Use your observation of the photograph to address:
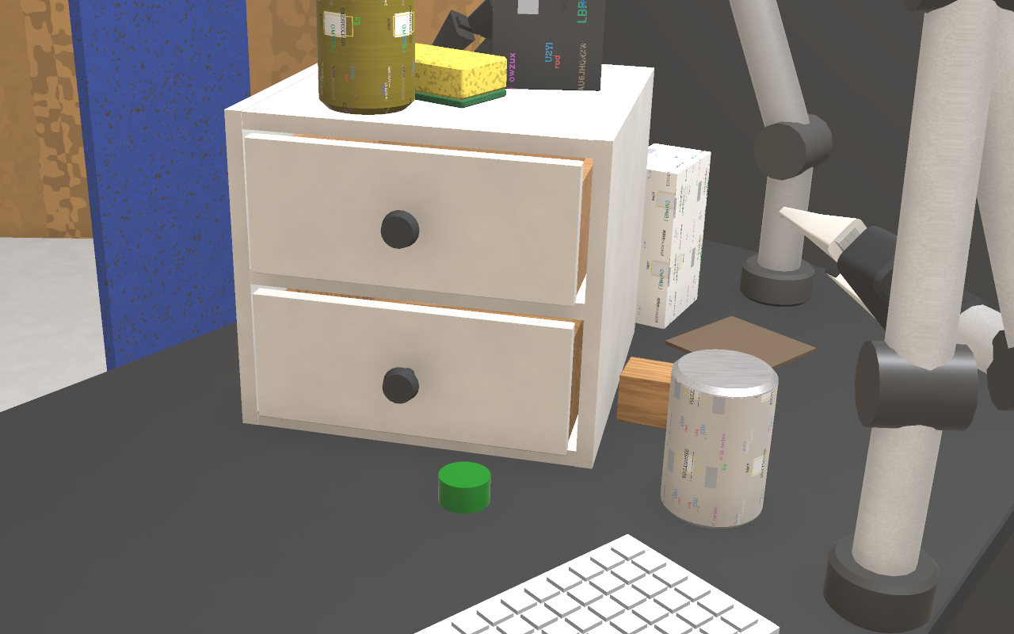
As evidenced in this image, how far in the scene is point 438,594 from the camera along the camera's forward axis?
0.778 metres

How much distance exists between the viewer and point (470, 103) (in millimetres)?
926

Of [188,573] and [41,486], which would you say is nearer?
[188,573]

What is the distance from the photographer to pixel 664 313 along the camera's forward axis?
1190 mm

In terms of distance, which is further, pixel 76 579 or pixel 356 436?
pixel 356 436

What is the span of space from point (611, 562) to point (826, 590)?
5.42 inches

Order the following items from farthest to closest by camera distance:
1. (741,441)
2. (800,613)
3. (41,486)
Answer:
(41,486) → (741,441) → (800,613)

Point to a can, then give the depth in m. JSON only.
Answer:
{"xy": [718, 437], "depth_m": 0.829}

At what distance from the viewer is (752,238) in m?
1.515

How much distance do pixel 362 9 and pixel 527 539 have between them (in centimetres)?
38.8

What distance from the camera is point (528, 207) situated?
2.808ft

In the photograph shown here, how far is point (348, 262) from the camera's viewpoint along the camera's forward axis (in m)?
0.902

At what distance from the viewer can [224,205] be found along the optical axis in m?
3.204

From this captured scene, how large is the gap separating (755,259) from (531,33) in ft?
1.425

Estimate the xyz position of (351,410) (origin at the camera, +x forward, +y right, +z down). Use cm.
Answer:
(94.8, -12.2, 7.3)

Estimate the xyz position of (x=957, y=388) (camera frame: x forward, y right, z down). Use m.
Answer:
(0.697, 0.259, 0.041)

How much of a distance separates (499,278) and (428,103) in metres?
0.155

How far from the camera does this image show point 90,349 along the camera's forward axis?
10.563 ft

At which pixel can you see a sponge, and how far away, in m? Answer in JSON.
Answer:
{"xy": [458, 76], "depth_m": 0.911}
